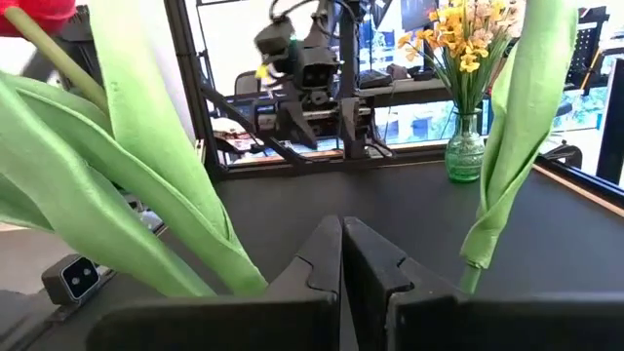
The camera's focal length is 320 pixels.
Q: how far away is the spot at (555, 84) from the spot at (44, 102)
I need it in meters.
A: 0.132 meters
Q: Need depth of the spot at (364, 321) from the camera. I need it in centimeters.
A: 7.6 centimeters
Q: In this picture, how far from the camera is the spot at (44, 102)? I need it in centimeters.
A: 7.6 centimeters
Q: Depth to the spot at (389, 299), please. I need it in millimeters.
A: 59 millimeters
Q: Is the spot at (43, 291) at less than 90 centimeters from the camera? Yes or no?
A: yes
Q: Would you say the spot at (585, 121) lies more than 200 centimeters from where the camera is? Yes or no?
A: yes
